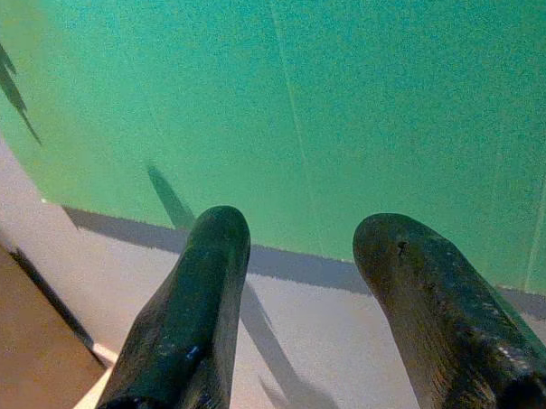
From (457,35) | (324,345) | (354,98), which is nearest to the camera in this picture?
(457,35)

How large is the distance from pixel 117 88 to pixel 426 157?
232mm

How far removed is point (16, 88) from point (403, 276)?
42.7cm

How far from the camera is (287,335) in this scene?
15.28 inches

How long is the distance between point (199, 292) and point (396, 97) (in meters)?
0.152

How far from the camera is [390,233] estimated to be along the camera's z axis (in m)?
0.084

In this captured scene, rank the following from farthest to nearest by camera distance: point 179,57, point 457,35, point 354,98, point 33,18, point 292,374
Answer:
1. point 292,374
2. point 33,18
3. point 179,57
4. point 354,98
5. point 457,35

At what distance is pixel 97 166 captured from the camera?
14.47 inches

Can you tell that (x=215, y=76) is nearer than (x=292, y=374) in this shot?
Yes

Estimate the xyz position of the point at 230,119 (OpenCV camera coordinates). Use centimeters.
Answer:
(-2.8, -5.6, 23.8)

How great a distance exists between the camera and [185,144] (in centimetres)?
27.5

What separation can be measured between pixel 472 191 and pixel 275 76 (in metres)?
0.123

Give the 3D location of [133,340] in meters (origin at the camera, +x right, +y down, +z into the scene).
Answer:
(-0.024, 0.023, 0.061)

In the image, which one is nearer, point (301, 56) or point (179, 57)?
point (301, 56)

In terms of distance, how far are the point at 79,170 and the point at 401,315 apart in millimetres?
402

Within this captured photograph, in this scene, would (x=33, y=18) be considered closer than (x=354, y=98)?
No

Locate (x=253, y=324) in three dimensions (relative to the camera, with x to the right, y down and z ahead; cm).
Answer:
(-2.3, 13.9, 41.6)

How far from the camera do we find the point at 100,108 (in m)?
0.309

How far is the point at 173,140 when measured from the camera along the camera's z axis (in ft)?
0.921

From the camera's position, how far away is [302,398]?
469mm

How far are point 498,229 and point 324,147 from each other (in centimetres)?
10.4

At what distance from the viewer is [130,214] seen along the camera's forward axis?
385 mm

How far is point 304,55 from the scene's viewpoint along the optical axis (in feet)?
0.622
